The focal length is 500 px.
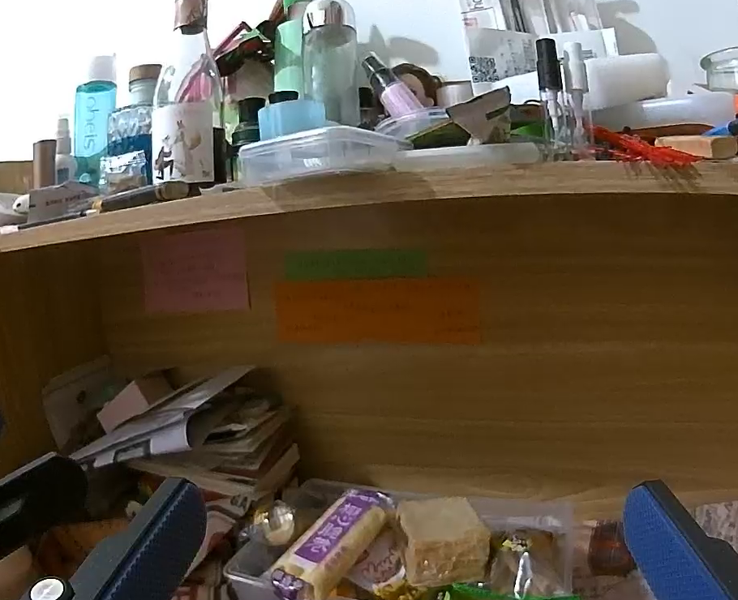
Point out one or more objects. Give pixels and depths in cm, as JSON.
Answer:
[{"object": "tan square cake", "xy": [444, 539], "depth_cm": 29.3}, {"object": "purple-labelled roll", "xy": [329, 543], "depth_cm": 32.1}]

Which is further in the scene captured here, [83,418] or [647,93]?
[83,418]

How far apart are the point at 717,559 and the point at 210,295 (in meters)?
0.53

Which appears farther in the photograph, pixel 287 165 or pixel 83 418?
pixel 83 418

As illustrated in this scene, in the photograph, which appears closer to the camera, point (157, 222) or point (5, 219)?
point (157, 222)

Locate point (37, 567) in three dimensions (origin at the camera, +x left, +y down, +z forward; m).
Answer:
(0.343, 0.254, 0.370)

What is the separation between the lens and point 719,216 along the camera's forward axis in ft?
1.19

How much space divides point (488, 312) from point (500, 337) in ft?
0.09

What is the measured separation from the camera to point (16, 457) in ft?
1.38

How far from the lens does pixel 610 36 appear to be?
1.064 feet

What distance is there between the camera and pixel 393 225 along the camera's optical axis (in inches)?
18.04

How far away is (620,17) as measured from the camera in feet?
1.22

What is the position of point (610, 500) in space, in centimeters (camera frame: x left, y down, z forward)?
(-24.5, 20.2, 43.9)

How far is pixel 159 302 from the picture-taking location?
0.56m

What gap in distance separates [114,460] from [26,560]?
15.2 cm

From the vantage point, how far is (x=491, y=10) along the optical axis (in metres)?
0.35

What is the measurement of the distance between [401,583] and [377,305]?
0.25 m

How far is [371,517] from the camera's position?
1.132ft
